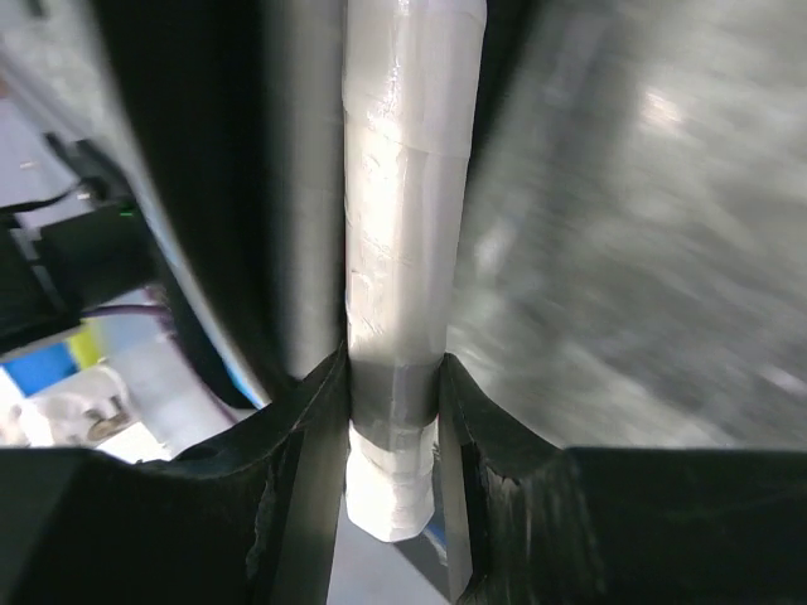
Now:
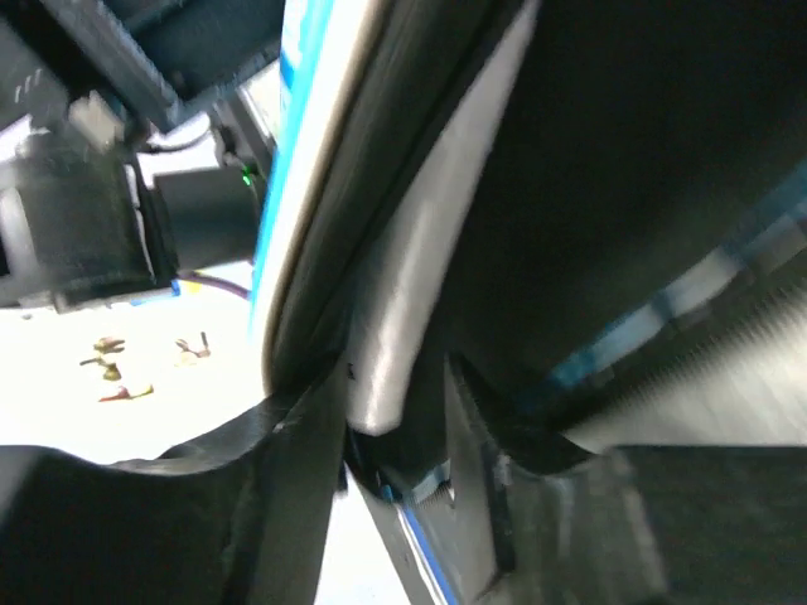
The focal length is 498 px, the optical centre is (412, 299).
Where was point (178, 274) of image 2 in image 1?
[83, 311]
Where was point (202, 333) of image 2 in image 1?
[113, 397]
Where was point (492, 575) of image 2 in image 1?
on the gripper
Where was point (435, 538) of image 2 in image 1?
hidden
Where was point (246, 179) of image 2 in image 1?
[125, 214]
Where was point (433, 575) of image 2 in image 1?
hidden
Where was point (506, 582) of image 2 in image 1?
on the gripper
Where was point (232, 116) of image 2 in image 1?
[95, 167]
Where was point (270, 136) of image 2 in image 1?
[137, 174]
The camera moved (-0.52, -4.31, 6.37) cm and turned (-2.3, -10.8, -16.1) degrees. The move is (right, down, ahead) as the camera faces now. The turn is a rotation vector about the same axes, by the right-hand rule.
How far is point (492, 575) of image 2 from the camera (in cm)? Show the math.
Same point in image 1: it moves with the camera, so can't triangulate
Estimated depth ≈ 6.9 cm
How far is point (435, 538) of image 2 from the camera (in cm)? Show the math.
Same point in image 1: hidden, so can't triangulate
Estimated depth ≈ 23.1 cm
